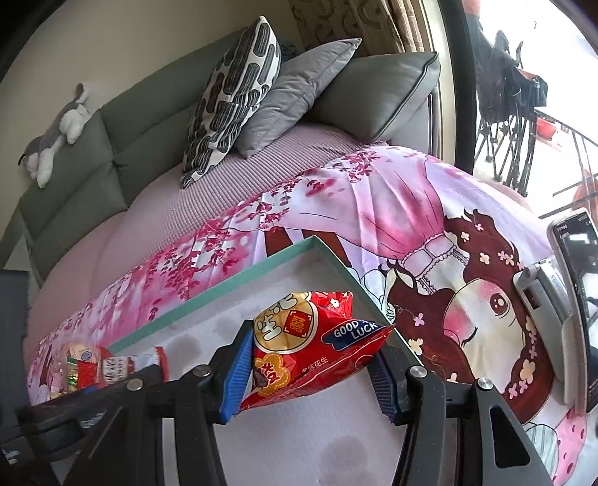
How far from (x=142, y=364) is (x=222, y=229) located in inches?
8.74

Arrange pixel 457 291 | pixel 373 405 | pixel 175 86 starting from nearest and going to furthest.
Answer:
pixel 373 405
pixel 457 291
pixel 175 86

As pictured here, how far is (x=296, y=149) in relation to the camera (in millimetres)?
467

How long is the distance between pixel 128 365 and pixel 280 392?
16.2 cm

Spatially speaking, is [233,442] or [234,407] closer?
[234,407]

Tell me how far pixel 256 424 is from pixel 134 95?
120.0cm

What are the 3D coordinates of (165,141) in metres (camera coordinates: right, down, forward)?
(-0.519, -0.406, 0.764)

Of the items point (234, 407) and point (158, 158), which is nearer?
point (234, 407)

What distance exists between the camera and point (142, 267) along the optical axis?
0.35m

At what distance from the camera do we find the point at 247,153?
0.48m

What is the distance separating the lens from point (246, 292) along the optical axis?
221 millimetres

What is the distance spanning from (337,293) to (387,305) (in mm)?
89

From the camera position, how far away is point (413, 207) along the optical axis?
25.1cm

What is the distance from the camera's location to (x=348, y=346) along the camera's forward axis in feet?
0.29

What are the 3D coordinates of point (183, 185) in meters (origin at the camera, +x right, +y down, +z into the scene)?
(-0.260, -0.134, 0.486)

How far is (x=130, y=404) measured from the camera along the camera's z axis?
5.0 cm

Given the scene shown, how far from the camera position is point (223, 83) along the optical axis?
15.28 inches

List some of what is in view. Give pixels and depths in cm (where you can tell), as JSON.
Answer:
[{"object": "plush toy", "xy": [55, 137]}, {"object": "red peanut bag", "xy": [310, 346], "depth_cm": 9.3}, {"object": "pink cartoon cloth", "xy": [438, 261], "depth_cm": 18.9}, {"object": "stand", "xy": [552, 324]}]
